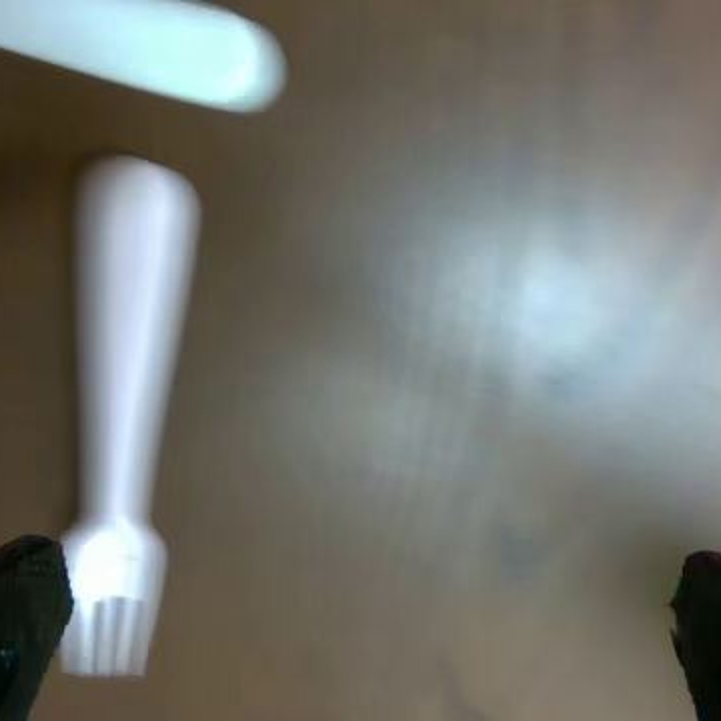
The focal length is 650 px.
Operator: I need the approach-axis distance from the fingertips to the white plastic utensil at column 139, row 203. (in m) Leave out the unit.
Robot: 0.10
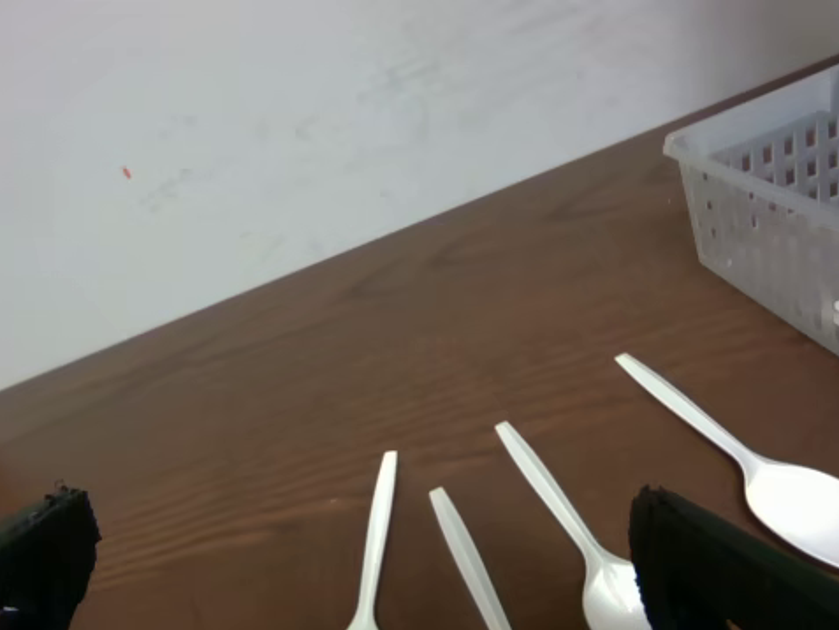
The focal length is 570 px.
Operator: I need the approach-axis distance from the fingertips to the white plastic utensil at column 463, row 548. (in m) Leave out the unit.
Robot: 0.13
